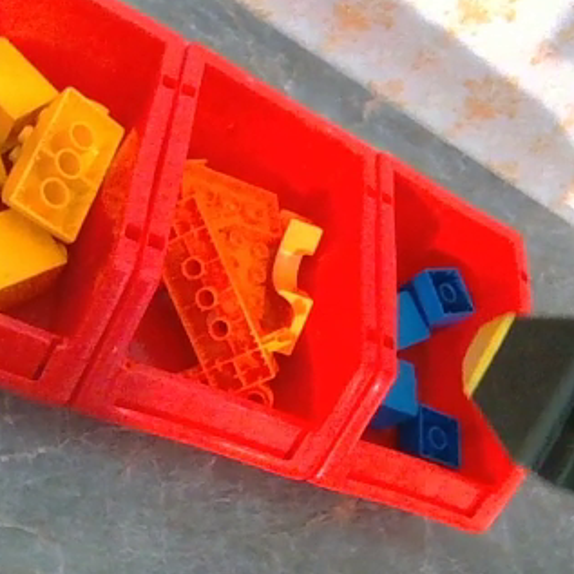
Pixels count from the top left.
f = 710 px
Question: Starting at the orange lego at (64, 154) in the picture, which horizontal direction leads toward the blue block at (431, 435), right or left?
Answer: Right

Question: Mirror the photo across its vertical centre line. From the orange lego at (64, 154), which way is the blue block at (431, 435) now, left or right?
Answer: Left

